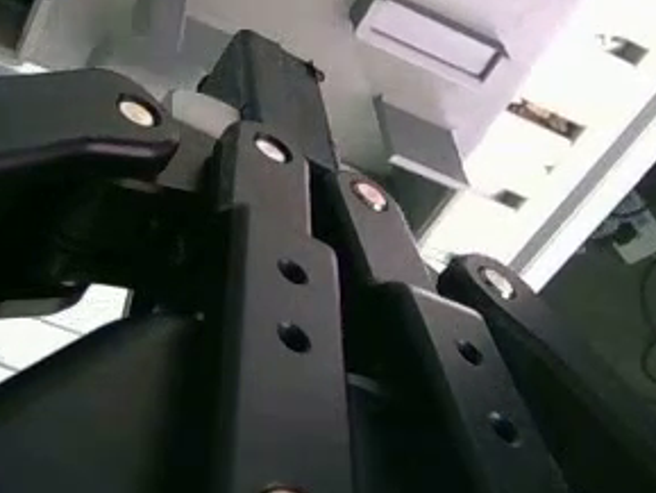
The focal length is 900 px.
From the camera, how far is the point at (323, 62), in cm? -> 34.6
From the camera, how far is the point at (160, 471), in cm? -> 7.6
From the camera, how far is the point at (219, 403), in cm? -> 7.6
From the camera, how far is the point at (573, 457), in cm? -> 11.4
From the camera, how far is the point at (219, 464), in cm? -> 7.0
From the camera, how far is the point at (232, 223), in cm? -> 10.0
